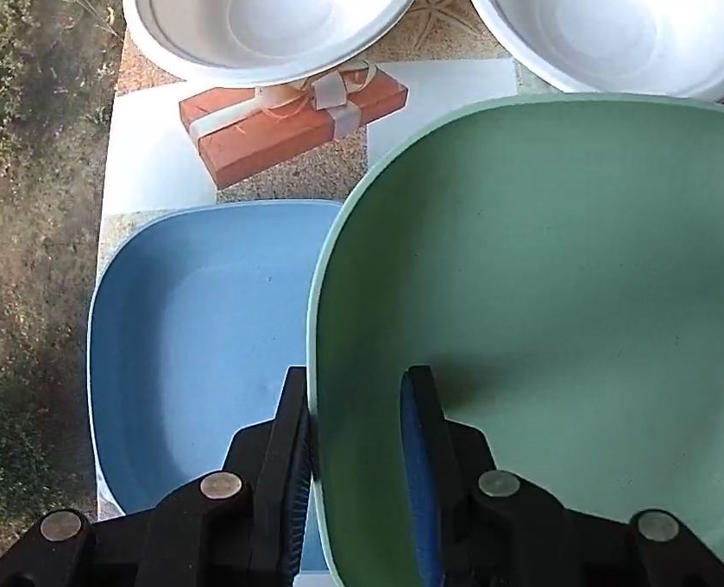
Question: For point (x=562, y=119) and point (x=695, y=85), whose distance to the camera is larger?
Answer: point (x=695, y=85)

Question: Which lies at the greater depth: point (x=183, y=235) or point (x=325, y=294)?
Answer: point (x=183, y=235)

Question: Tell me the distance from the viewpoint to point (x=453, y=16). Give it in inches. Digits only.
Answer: 9.0

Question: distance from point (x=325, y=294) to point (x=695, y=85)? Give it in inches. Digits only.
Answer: 7.1

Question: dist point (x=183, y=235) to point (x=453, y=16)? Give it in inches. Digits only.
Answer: 6.4

